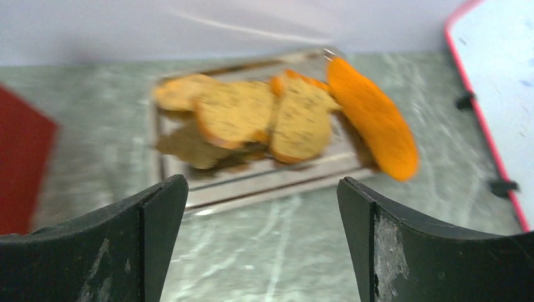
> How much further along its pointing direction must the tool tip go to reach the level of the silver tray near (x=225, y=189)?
It's 4.9 inches.
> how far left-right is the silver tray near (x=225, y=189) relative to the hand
2.4 inches left, approximately.
